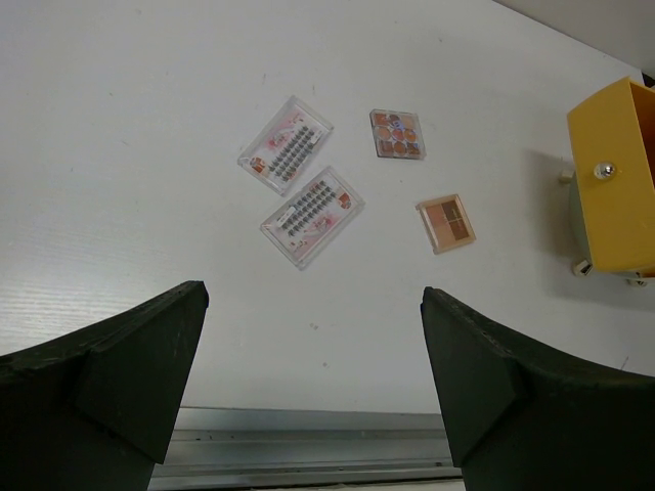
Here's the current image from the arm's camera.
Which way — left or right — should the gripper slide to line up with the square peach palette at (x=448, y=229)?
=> right
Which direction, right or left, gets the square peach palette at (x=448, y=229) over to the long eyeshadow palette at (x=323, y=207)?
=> left
